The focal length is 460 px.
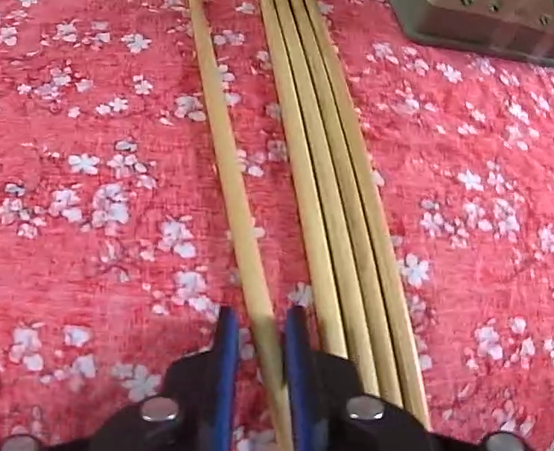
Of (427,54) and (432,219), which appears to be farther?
(427,54)

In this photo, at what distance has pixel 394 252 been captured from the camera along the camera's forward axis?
0.499ft

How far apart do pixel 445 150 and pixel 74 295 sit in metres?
0.146

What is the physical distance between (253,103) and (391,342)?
0.099 meters

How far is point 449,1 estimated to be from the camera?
0.185 metres

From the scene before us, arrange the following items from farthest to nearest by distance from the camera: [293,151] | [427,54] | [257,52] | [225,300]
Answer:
1. [427,54]
2. [257,52]
3. [293,151]
4. [225,300]

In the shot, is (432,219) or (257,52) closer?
(432,219)

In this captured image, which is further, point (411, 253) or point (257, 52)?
point (257, 52)

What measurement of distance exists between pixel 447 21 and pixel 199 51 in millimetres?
121

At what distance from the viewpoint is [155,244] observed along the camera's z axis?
0.137 m

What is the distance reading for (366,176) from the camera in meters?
0.158

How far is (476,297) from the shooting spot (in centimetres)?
14.8

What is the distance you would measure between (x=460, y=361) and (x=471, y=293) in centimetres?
2.5

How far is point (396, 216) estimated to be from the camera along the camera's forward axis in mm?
159

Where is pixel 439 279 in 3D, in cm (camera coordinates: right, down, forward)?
(5.6, 1.8, 14.9)

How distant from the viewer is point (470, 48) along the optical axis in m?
0.210

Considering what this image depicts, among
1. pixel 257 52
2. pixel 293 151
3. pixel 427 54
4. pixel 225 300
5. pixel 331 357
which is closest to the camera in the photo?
pixel 331 357

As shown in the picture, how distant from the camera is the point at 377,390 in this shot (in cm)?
12.4

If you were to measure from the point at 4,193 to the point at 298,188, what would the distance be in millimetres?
101

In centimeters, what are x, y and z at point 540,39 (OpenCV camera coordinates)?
(14.5, -10.0, 20.5)

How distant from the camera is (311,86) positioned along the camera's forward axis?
17.0cm

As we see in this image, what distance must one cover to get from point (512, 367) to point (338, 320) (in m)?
0.068

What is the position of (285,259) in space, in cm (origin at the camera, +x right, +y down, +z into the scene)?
(0.3, 1.0, 14.3)
